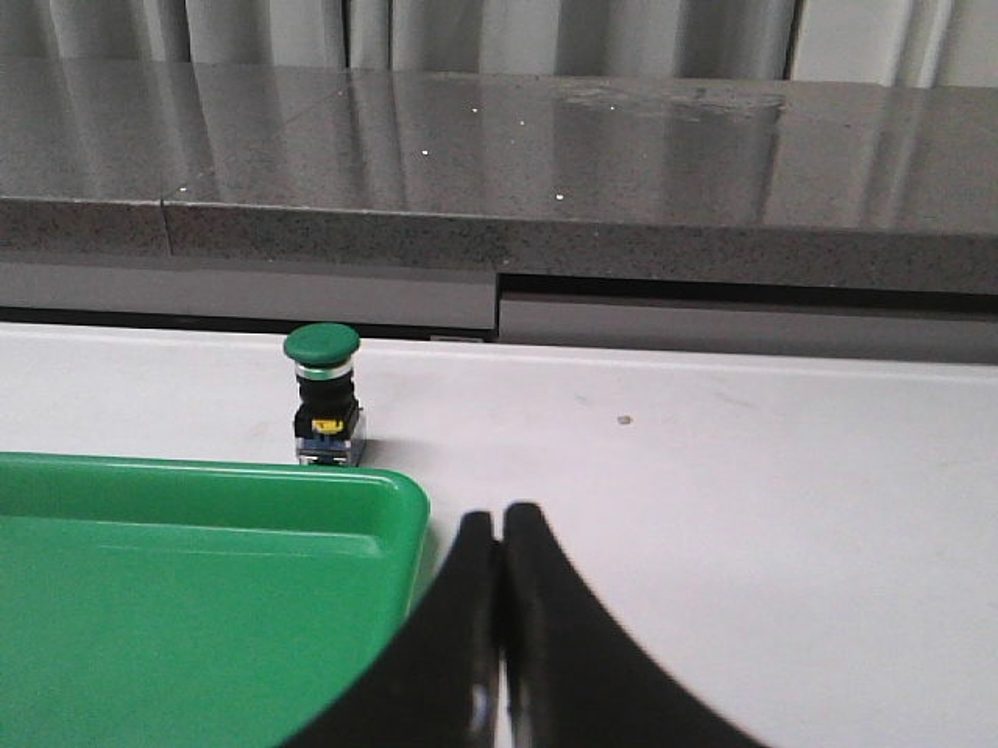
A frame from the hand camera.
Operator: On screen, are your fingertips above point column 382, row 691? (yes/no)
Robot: Yes.
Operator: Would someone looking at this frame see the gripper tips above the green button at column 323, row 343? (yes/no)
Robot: No.
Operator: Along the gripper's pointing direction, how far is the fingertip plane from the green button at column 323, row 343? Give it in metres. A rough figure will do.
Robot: 0.27
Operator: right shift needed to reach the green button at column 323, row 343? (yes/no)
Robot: No.
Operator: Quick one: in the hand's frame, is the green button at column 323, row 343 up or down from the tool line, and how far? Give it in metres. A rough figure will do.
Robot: 0.06 down
